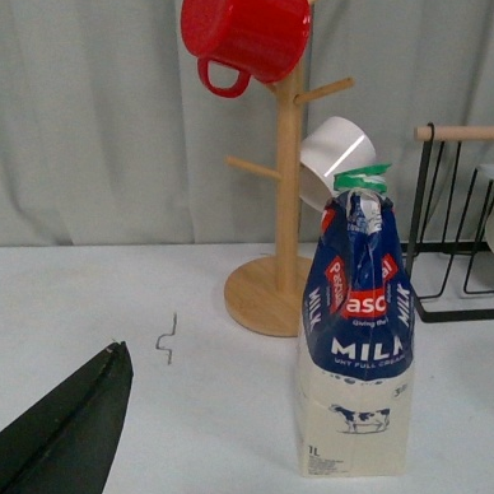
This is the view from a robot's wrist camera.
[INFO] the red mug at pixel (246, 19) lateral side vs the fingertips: left
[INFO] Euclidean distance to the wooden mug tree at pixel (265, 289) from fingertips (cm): 41.9
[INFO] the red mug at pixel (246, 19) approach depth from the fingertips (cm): 28.4
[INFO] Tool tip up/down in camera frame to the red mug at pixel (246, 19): up
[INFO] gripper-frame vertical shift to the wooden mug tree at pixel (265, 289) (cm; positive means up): -23.3
